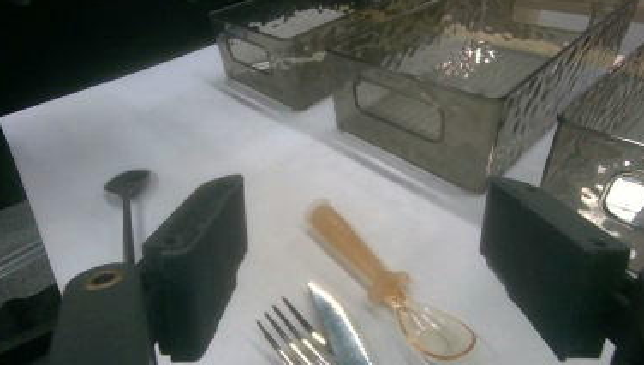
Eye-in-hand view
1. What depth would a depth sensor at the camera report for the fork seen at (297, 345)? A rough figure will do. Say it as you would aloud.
one hundred ninety-five millimetres
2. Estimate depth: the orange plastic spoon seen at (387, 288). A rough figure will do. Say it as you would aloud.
two hundred five millimetres
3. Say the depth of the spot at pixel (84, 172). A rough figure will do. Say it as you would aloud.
three hundred forty-two millimetres
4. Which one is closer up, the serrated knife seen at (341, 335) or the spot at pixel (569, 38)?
the serrated knife seen at (341, 335)
